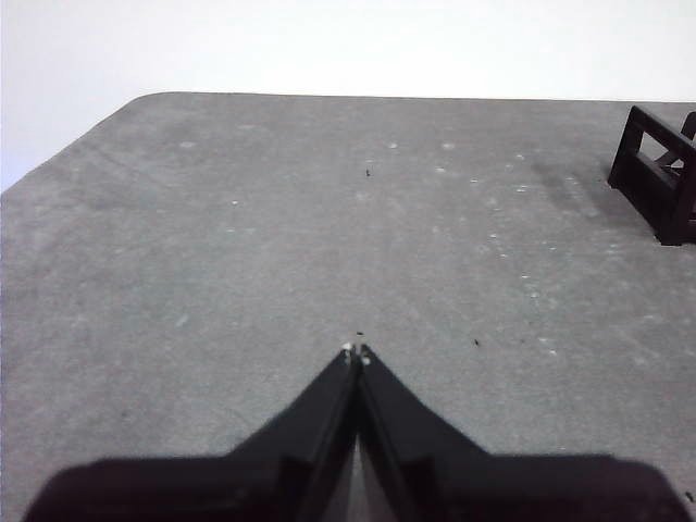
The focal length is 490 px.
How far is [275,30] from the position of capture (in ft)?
2.303

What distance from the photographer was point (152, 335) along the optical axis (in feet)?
1.020

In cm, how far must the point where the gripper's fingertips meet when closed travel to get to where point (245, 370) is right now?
17.2

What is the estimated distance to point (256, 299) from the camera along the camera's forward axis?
341 mm

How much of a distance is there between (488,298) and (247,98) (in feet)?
1.765

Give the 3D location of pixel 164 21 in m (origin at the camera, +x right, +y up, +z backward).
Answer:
(-0.268, 0.337, -0.696)

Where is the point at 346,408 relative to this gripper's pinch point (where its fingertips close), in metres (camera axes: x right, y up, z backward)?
(-0.002, -0.004, 0.027)

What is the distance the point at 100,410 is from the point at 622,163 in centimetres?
48.5

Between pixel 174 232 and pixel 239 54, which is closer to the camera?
pixel 174 232

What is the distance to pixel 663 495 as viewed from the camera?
5.2 cm

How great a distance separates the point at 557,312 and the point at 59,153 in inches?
21.04

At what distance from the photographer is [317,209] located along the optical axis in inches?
17.78

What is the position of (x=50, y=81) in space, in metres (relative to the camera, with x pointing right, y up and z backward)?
(-0.457, 0.271, -0.741)

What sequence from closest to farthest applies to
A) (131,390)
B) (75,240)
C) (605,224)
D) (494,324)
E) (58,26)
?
(131,390) → (494,324) → (75,240) → (605,224) → (58,26)

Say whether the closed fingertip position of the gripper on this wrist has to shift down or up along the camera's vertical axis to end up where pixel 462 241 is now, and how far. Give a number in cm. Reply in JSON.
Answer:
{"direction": "up", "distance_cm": 4.3}

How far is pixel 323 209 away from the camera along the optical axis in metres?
0.452

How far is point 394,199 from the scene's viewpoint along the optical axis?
0.471 metres

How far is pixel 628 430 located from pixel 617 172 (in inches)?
12.54

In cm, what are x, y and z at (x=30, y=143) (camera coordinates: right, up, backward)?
(-52.0, 19.0, -79.3)

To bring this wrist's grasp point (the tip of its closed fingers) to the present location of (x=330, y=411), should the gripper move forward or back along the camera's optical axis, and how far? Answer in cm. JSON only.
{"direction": "back", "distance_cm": 3.9}

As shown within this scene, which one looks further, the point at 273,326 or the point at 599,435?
the point at 273,326

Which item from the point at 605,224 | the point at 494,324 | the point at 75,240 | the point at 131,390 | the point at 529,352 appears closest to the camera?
the point at 131,390

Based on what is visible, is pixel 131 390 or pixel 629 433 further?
pixel 131 390

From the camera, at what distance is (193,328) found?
316 millimetres

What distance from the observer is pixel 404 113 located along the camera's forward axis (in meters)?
0.686

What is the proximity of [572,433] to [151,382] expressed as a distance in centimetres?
22.8

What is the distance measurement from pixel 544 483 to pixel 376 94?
0.749 metres
